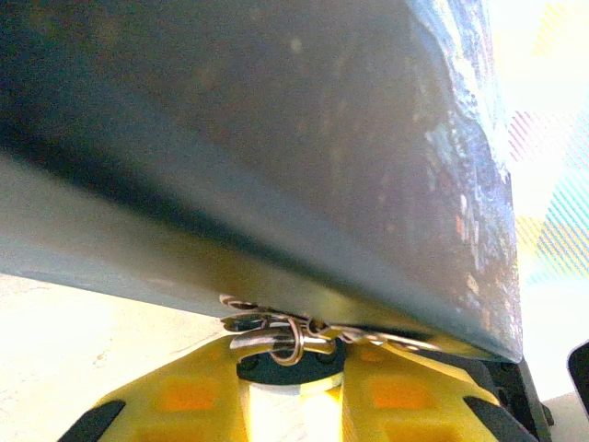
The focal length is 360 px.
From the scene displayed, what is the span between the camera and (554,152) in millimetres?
590

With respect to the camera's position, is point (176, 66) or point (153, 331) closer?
point (176, 66)

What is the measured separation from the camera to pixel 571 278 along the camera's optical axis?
1.883ft

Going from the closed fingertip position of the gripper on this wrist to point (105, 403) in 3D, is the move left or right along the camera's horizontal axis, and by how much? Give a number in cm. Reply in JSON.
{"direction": "left", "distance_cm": 3.3}

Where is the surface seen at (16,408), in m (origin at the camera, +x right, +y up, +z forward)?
(-0.091, -0.062, 0.119)

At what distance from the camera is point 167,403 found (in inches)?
2.51

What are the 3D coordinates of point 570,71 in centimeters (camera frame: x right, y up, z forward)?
(45.5, 24.5, 58.0)

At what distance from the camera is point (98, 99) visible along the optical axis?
0.033 m

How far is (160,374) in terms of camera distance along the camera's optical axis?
7.2 cm

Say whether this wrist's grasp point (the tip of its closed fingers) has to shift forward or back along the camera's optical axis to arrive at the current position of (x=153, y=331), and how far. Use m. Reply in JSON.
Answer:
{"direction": "forward", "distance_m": 0.059}

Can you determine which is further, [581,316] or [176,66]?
[581,316]

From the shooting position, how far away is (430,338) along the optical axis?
0.079 m

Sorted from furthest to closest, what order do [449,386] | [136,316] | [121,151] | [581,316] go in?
[581,316] > [136,316] > [449,386] > [121,151]

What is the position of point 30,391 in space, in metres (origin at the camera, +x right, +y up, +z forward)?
(-0.087, -0.057, 0.121)

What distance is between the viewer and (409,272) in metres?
0.062

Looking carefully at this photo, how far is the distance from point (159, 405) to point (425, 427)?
45mm

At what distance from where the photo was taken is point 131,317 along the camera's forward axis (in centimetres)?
14.2

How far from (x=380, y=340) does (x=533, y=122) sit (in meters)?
0.689

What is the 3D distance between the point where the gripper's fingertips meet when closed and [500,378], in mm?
118

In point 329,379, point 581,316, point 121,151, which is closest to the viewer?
point 121,151

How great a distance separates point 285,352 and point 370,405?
0.032 meters

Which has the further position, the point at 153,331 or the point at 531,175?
the point at 531,175

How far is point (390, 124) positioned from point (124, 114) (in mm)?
46

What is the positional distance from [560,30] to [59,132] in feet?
2.589

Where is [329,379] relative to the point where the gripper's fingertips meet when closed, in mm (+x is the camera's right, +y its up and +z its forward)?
(9, -3, -5)

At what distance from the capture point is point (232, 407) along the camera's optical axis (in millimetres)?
66

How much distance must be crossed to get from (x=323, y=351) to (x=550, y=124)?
0.691 metres
